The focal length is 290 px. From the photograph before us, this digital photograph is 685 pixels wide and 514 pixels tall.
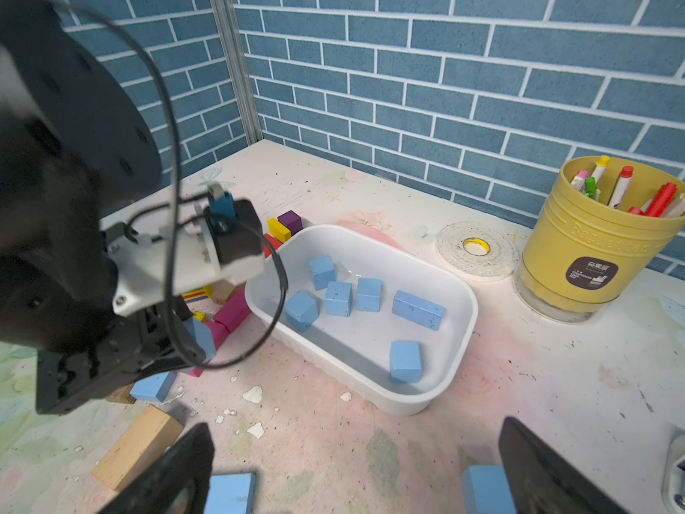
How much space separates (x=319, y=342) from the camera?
0.36 m

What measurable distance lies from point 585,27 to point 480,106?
0.14 meters

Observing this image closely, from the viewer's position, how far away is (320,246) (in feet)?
1.40

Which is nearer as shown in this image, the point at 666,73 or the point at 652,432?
the point at 652,432

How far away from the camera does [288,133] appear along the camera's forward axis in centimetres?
76.4

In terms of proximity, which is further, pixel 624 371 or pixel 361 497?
pixel 624 371

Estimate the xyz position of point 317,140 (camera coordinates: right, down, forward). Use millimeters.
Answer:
(-60, -264, 717)

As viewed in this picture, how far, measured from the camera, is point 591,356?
1.080ft

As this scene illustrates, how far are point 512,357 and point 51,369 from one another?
407mm

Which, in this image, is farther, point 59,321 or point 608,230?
point 608,230

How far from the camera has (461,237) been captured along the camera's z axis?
1.581 feet

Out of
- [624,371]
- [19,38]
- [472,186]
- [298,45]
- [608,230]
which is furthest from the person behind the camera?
[298,45]

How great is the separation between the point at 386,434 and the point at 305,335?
14.1 centimetres

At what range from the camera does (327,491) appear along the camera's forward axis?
252 millimetres

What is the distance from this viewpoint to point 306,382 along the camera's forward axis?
322mm

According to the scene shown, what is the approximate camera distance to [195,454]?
84 mm

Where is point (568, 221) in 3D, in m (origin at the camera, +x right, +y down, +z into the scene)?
(0.236, -0.034, 0.296)

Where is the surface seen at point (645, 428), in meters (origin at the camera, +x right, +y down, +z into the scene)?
(0.303, 0.160, 0.275)

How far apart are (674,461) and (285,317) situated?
1.351 ft

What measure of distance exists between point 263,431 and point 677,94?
587mm

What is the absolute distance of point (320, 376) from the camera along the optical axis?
32.6 centimetres

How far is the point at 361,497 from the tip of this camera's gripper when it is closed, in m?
0.21

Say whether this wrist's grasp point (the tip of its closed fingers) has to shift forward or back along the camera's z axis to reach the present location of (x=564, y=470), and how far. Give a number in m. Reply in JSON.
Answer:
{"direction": "back", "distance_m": 0.026}

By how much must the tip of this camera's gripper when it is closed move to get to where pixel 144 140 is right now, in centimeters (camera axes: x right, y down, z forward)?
(-8.5, -9.9, 3.0)

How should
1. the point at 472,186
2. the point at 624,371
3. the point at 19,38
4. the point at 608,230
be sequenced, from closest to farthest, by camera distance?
the point at 19,38 → the point at 608,230 → the point at 624,371 → the point at 472,186

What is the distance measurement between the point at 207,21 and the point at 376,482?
0.84 meters

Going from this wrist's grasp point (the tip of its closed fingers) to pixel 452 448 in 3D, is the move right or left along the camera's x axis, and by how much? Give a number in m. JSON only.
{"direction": "right", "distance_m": 0.103}
